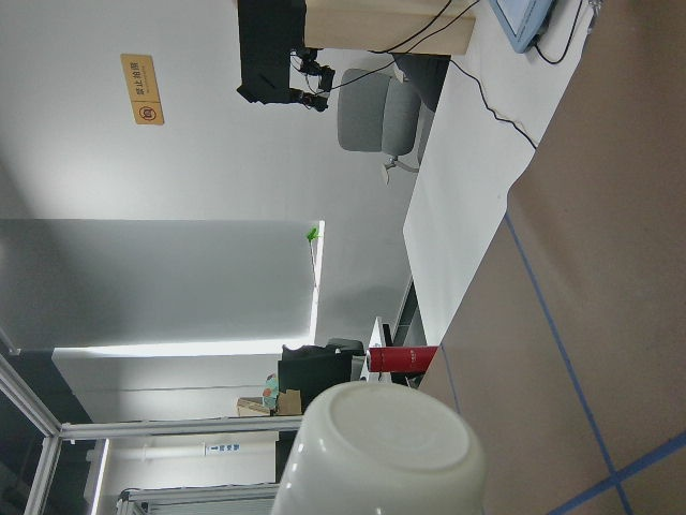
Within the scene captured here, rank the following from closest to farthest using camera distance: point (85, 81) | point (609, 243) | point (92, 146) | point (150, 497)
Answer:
point (609, 243) → point (150, 497) → point (85, 81) → point (92, 146)

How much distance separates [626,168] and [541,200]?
0.164 meters

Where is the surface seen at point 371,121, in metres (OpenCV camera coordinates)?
(0.142, -0.704, 2.602)

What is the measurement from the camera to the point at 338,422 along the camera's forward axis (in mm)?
135

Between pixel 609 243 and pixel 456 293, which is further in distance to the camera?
pixel 456 293

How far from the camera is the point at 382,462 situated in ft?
0.401

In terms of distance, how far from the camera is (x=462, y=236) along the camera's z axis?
123.4 cm

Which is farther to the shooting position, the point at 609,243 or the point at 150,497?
the point at 150,497

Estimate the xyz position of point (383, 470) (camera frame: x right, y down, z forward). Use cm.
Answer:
(0.9, 5.2, 12.0)

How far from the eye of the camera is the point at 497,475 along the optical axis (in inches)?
31.99

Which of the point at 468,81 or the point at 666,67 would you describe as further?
the point at 468,81

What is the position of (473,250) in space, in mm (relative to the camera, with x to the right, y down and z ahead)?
(303, -13, 1166)

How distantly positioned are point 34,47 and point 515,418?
8.833 ft

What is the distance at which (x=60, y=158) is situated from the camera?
283.9cm

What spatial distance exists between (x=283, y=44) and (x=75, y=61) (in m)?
1.801

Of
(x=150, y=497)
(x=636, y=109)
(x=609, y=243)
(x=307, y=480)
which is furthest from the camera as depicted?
(x=150, y=497)

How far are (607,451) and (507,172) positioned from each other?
0.596 metres

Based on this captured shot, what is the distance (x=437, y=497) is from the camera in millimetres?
129

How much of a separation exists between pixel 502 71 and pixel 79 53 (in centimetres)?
221.7

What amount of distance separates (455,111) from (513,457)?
860mm

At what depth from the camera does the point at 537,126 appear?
0.885 m

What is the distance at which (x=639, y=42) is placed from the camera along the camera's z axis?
48.9 cm

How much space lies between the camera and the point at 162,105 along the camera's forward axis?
2659 mm
